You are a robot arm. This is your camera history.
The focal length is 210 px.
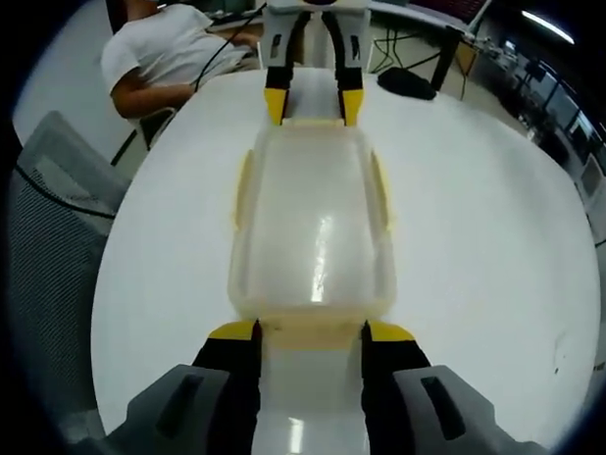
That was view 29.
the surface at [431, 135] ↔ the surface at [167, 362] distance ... 34.8 cm
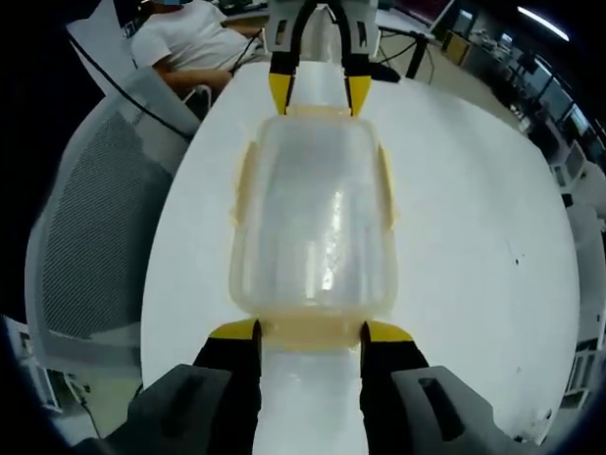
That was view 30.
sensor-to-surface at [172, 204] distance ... 25.1 cm
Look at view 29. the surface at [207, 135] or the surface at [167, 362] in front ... the surface at [167, 362]
